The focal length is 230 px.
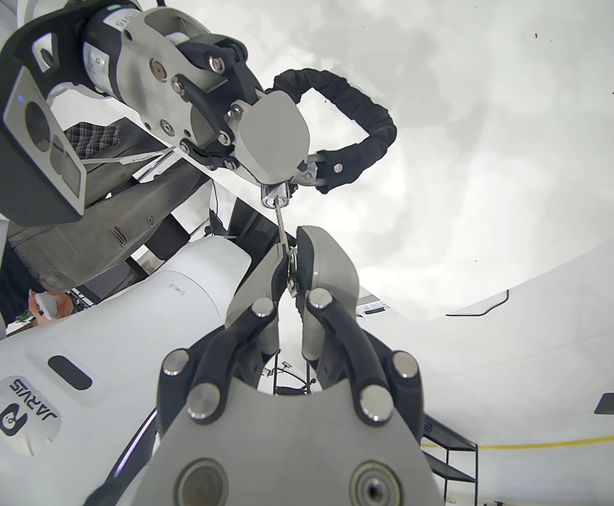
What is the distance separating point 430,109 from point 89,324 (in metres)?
0.62

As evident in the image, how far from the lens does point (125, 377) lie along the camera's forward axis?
0.34m

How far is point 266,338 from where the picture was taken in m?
0.09

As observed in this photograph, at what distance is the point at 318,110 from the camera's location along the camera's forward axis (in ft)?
1.16

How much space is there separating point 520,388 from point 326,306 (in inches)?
91.10

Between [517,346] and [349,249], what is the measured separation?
1.55 meters

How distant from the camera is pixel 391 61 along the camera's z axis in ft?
0.92

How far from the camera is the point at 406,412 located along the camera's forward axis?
0.06 meters

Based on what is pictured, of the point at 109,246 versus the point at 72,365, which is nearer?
the point at 72,365

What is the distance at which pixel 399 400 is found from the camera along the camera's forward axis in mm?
62

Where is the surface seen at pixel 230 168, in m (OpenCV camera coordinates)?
(-0.047, -0.053, 0.157)

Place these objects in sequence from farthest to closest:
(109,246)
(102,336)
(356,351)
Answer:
1. (109,246)
2. (102,336)
3. (356,351)

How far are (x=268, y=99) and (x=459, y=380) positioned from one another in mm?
2302

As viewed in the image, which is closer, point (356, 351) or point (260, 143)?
point (356, 351)

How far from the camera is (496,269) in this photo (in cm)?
38.3

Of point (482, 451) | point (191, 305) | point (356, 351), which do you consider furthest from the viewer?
point (482, 451)

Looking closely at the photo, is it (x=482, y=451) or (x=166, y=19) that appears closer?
(x=166, y=19)

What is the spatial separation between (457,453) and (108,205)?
4000mm

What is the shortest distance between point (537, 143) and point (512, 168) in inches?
1.53

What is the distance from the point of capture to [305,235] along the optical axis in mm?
120

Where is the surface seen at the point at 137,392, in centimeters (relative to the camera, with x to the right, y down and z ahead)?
(-24.4, 22.1, 33.4)

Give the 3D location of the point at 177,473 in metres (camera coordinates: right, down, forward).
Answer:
(-0.025, 0.048, 0.045)

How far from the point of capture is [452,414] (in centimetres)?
205.0
